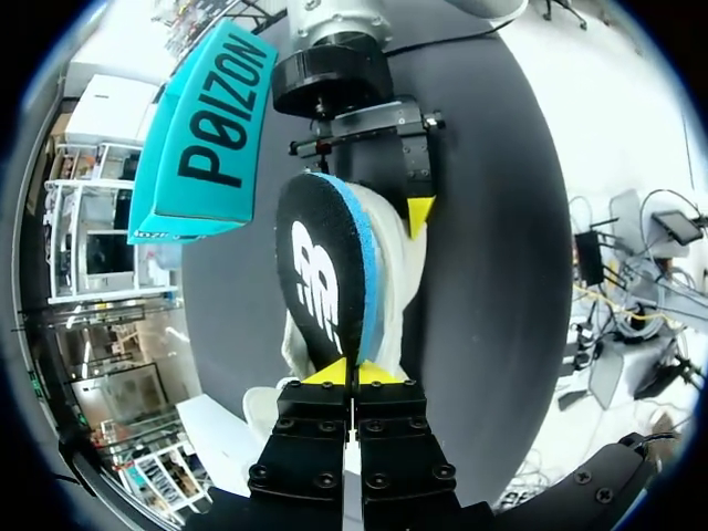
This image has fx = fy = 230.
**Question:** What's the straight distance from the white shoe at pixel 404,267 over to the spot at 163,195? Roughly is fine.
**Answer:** Looks like 0.27 m.

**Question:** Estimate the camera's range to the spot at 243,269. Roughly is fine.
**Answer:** It's 0.34 m away.

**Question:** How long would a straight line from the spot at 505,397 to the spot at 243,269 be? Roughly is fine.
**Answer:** Close to 0.39 m.

